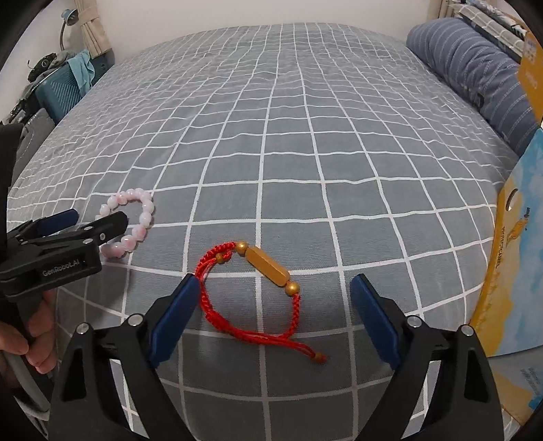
Checking pixel <204, 118> against pixel <174, 91>, the farther from the camera turns out to be pixel <174, 91>.
Checking pixel <406, 179> against pixel <292, 296>, the farther from the camera turns out to be pixel <406, 179>.
Checking pixel <230, 119> against pixel <134, 276>, the farther from the camera turns out to be pixel <230, 119>.
The estimated depth of pixel <380, 105> from the camera is 264 mm.
Pixel <292, 296> lies at a distance from pixel <406, 179> of about 144 mm.
